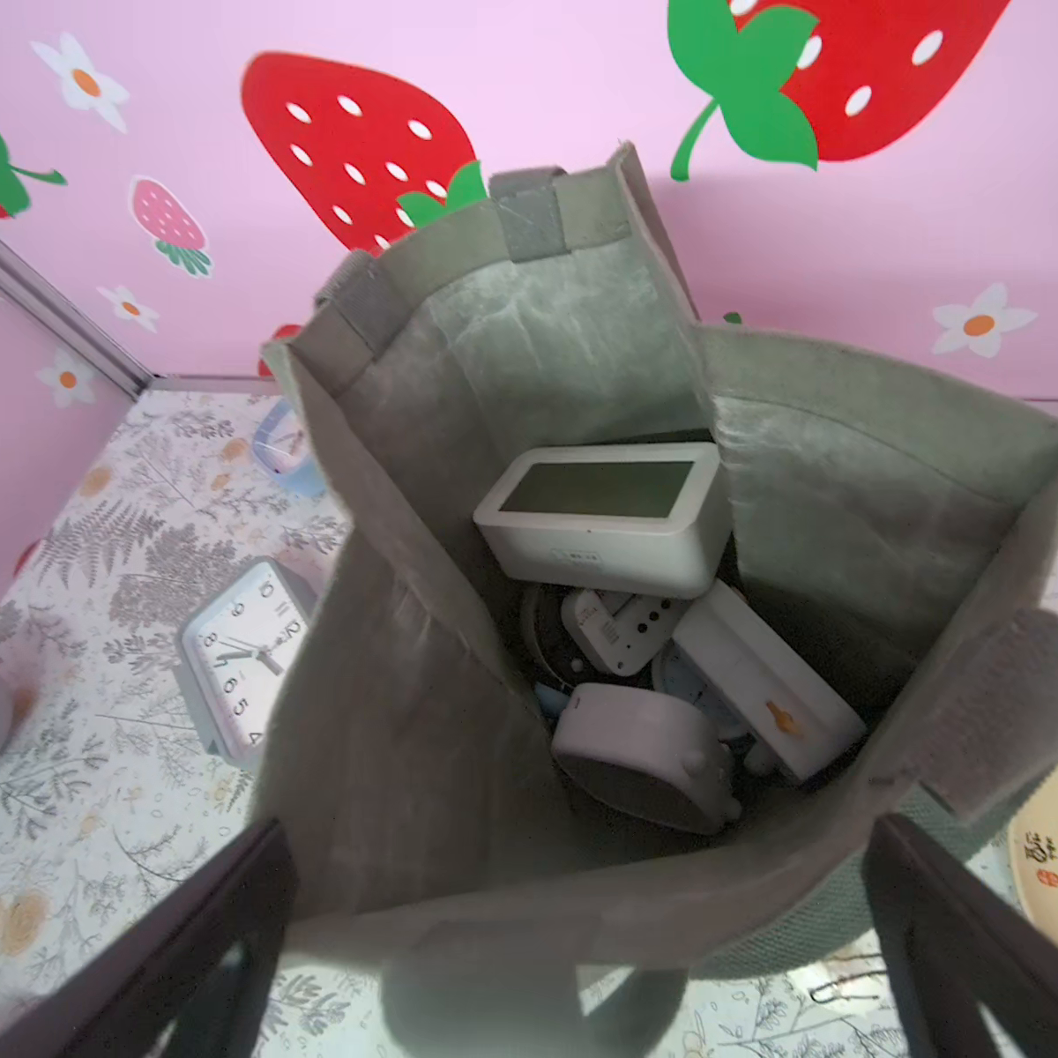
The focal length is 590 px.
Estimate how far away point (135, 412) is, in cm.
71.1
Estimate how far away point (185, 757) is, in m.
0.473
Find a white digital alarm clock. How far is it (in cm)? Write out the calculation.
Position in the image: (604, 516)
Opposite edges: (600, 446), (604, 588)
Size in pixels = sqrt((604 - 600)^2 + (588 - 446)^2) = 142 px
True size ≈ 7.6 cm
Depth = focal length * true size / size in pixels = 590 * 7.6 / 142 = 31.6 cm
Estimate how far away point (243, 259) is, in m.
0.564
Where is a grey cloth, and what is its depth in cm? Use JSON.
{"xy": [904, 482], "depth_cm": 17.6}
